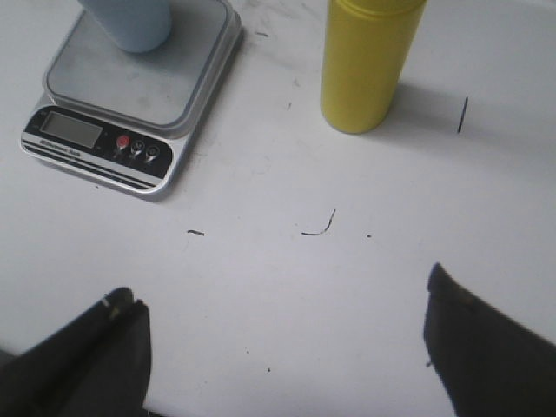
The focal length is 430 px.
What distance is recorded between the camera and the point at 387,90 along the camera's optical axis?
13.52 inches

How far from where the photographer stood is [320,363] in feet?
1.06

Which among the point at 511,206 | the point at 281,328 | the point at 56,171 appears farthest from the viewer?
the point at 56,171

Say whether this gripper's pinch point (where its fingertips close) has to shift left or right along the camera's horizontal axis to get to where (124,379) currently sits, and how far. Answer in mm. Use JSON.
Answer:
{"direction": "left", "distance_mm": 39}

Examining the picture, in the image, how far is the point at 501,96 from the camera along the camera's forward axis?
0.40 metres

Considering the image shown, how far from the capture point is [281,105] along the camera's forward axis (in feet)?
1.33

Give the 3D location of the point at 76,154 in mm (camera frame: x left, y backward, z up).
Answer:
(174, -376, 39)

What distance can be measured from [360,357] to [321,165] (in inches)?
6.38

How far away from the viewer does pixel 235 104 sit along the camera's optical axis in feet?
1.34

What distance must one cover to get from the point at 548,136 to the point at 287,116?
0.23 metres

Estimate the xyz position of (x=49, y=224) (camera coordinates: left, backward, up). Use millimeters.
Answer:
(197, -376, -23)

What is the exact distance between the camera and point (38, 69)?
17.15 inches

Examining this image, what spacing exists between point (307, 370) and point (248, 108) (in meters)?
0.24

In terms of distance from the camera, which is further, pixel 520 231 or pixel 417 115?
pixel 417 115

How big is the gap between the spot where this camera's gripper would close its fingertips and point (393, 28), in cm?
21.4

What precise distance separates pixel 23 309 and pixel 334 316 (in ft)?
0.82

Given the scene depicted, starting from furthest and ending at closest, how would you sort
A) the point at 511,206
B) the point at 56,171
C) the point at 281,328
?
the point at 56,171, the point at 511,206, the point at 281,328

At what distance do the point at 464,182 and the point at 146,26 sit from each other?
0.30 metres

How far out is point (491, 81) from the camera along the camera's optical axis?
0.41 meters

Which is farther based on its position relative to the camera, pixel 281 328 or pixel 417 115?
pixel 417 115

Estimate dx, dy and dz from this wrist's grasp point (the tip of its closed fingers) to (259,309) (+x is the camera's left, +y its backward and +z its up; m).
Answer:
(0.016, -0.225, -0.057)

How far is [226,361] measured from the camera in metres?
0.33

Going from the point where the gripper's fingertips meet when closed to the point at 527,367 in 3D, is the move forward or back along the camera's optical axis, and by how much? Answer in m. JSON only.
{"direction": "back", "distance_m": 0.044}

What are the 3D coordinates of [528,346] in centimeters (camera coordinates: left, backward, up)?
(-4.6, -7.9, -2.7)

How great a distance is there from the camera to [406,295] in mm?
339

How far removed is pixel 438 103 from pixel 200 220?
0.24 m
